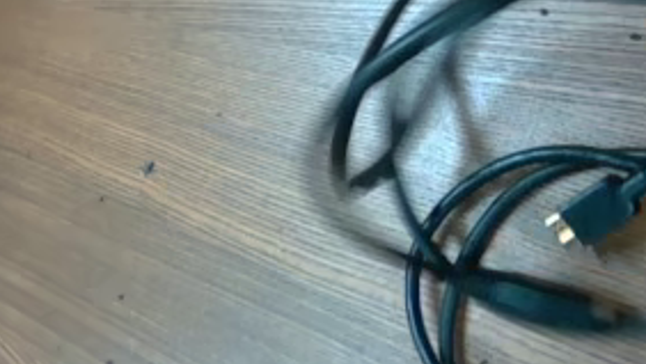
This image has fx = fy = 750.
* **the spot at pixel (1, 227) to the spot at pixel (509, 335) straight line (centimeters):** 35.6
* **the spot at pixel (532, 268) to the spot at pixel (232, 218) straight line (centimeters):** 14.8
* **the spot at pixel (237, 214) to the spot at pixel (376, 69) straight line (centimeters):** 9.9
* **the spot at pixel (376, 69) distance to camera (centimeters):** 31.8
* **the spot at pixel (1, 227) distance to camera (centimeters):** 48.7
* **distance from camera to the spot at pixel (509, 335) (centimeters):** 27.4
